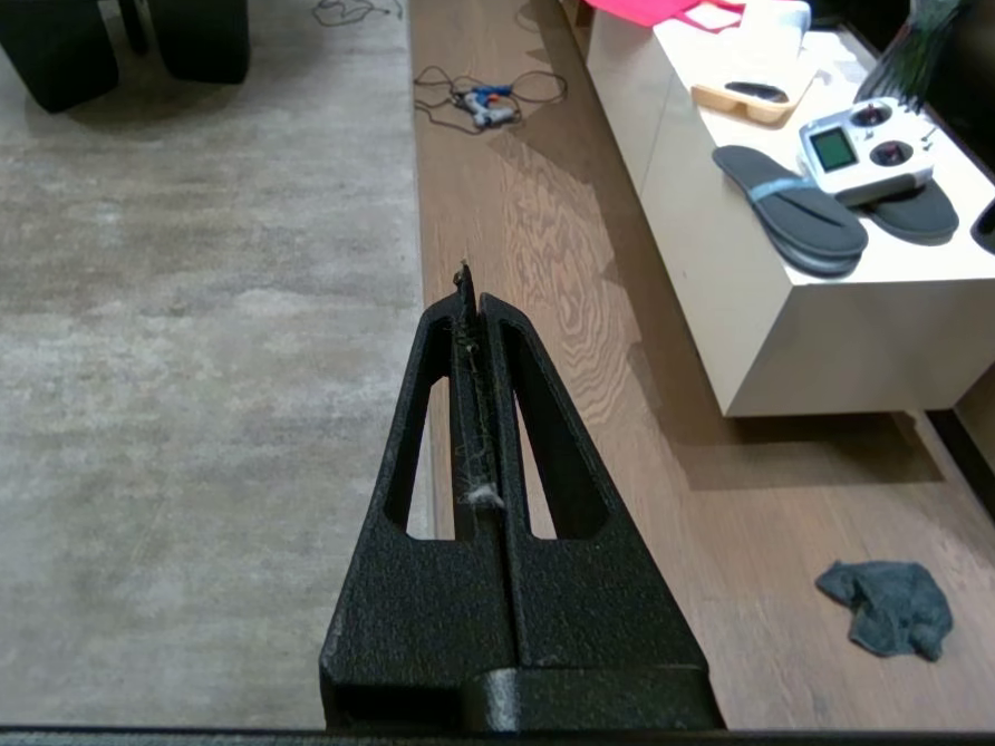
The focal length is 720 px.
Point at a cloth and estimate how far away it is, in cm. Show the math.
Pixel: (889, 606)
Opposite edges: (880, 657), (887, 561)
Span in the image = √((887 - 880)² + (657 - 561)²) = 96 px
True span ≈ 13.4 cm
Distance = focal length · true span / span in the image = 720 · 13.4 / 96 = 100.5 cm
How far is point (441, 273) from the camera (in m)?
1.522
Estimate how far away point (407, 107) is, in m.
1.936
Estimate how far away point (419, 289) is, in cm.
148.5
